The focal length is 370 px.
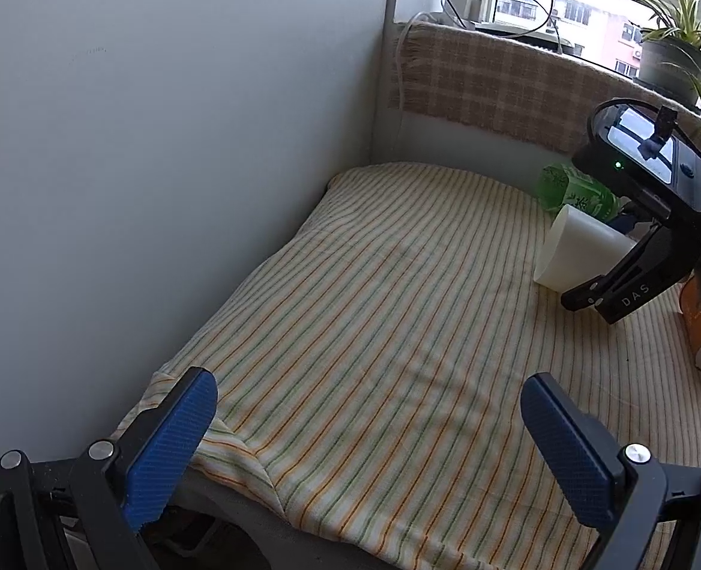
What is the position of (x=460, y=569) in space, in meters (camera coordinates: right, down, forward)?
(0.047, 0.127, 0.123)

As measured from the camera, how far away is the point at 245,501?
151 mm

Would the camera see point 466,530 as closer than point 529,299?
Yes

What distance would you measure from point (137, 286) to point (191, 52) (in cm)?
16.1

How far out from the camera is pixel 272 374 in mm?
207

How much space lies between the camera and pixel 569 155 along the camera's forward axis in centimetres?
41.4

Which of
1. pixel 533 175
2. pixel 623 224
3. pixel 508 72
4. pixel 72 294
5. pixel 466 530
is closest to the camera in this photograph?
pixel 466 530

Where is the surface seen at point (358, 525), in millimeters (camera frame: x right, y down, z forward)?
(3, 106, 137)

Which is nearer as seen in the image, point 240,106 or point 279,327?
point 279,327

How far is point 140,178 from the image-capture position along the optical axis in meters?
0.198

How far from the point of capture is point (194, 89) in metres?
0.209

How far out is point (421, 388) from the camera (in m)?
0.209

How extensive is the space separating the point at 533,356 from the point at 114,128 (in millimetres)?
302

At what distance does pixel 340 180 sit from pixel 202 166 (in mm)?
222

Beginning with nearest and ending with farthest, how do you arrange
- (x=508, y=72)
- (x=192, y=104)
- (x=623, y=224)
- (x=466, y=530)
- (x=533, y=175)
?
(x=466, y=530) < (x=192, y=104) < (x=623, y=224) < (x=508, y=72) < (x=533, y=175)

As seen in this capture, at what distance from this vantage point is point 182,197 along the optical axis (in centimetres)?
24.0

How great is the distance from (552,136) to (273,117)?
36.0 cm

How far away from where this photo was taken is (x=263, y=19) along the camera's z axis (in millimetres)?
232

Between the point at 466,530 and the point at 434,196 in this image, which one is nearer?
the point at 466,530

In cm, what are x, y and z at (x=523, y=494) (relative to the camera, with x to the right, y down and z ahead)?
(9.0, 11.2, 15.7)

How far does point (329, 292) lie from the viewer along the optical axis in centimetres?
26.1

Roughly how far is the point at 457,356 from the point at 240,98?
0.248 meters

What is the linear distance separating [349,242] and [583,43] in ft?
3.920
